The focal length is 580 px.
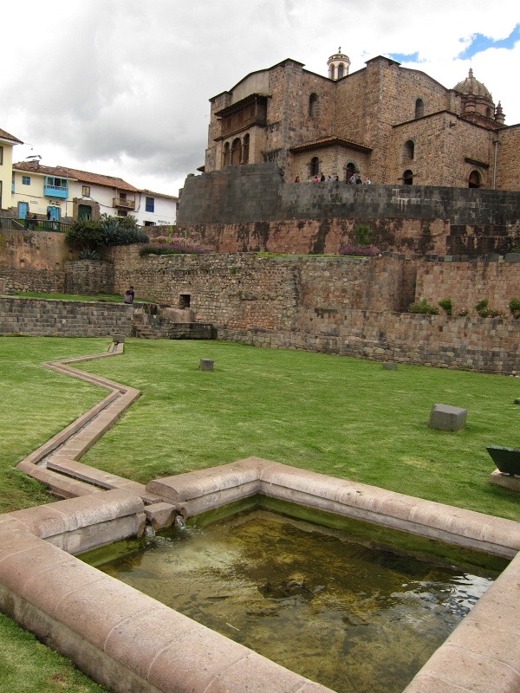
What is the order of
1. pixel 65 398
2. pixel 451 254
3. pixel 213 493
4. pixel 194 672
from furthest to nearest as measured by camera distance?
pixel 451 254 → pixel 65 398 → pixel 213 493 → pixel 194 672

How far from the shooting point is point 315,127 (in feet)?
119

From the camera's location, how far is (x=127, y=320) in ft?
70.2

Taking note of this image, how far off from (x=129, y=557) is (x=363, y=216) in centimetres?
2323

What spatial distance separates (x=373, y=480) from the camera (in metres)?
5.57

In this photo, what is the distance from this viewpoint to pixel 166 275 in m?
28.0

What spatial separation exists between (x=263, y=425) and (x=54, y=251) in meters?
26.0

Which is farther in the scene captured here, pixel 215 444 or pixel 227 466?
pixel 215 444

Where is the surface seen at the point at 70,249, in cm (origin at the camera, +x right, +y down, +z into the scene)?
(-1036, -528, 3150)

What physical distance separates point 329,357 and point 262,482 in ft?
43.9

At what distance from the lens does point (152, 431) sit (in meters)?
7.10

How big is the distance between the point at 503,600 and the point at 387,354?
15.4 metres

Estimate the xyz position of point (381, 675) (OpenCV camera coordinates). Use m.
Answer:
(0.60, 1.61, 2.83)

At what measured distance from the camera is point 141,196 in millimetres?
57625

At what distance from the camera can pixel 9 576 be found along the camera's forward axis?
3.10m

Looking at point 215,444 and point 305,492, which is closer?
point 305,492

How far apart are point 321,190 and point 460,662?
2548cm

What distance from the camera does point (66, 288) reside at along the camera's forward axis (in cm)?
3064

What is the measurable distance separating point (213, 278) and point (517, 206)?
13.0 metres

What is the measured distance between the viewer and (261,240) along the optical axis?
27891 mm

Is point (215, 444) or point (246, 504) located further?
point (215, 444)

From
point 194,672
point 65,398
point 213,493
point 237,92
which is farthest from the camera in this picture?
point 237,92

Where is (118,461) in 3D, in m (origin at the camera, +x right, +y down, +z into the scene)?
(-1.44, 1.16, 5.84)
